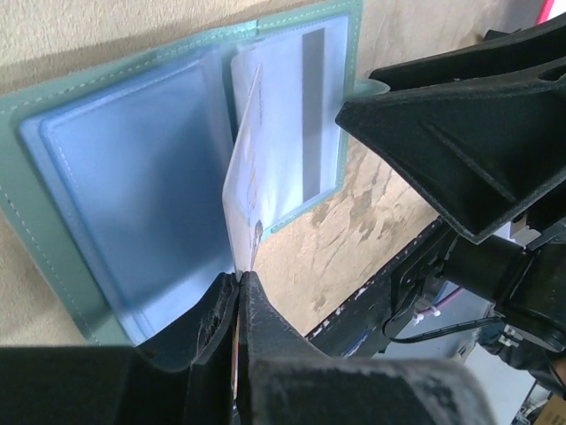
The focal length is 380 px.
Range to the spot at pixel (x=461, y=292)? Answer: 49.4 centimeters
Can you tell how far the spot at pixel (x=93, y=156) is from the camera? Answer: 11.2 centimeters
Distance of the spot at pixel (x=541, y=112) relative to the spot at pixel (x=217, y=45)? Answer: 11.2 centimeters
